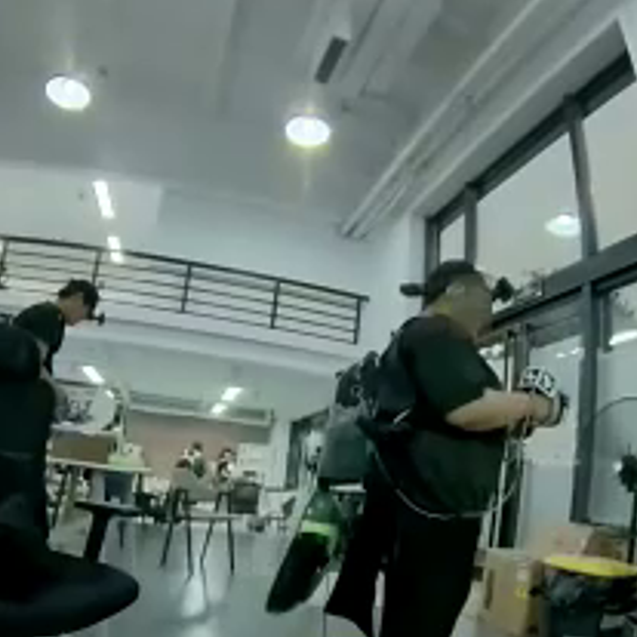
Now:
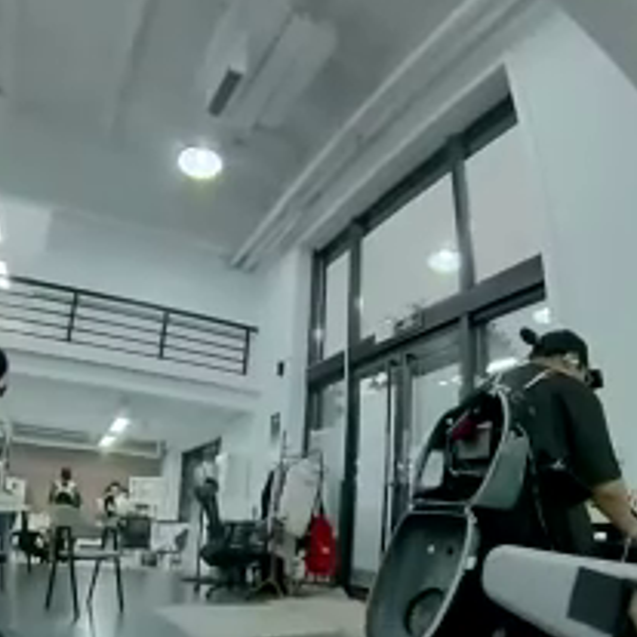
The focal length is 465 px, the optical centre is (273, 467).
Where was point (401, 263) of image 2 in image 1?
[518, 229]
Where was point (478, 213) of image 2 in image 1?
[598, 176]
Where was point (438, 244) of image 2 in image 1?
[556, 209]
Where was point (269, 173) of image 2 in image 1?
[378, 140]
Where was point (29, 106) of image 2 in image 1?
[133, 85]
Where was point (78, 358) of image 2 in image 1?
[192, 329]
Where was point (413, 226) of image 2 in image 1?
[530, 190]
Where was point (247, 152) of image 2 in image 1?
[355, 118]
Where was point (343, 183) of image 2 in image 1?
[455, 146]
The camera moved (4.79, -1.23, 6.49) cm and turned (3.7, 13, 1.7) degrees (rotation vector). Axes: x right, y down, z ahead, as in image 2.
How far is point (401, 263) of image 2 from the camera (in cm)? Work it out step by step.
Match in image 1: (518, 229)
Lens distortion: too large to triangulate
Depth by eye ~ 470.0 cm
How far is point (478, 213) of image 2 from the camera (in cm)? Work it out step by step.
Match in image 1: (598, 176)
Lens distortion: too large to triangulate
Depth by eye ~ 371.7 cm
